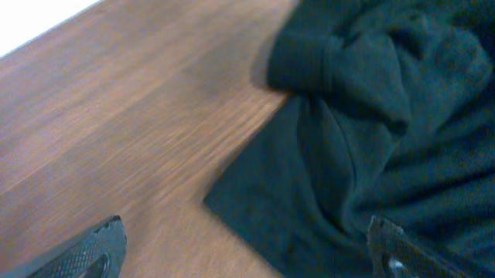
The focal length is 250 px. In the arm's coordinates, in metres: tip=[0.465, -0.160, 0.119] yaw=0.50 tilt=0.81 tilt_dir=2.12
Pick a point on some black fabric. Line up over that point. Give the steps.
Black fabric: pixel (373, 146)
Where the gripper would land: (253, 229)
Gap right in the picture ≈ 0.105 m
Gap up in the picture ≈ 0.068 m
Picture right, in the arm's axes = (cos(yaw), sin(yaw)) = (cos(0.50), sin(0.50)) = (0.878, 0.479)
Picture up, in the arm's axes = (-sin(yaw), cos(yaw)) = (-0.479, 0.878)
Move = gap right × picture right + gap up × picture up = 0.105 × (0.878, 0.479) + 0.068 × (-0.479, 0.878) = (0.060, 0.110) m
Goal = tip + move = (0.465, -0.160) + (0.060, 0.110) = (0.525, -0.050) m
Distance to move = √(0.060² + 0.110²) = 0.125 m
Lined up before the move (within 0.02 m)? 0.125 ≥ 0.02, so no
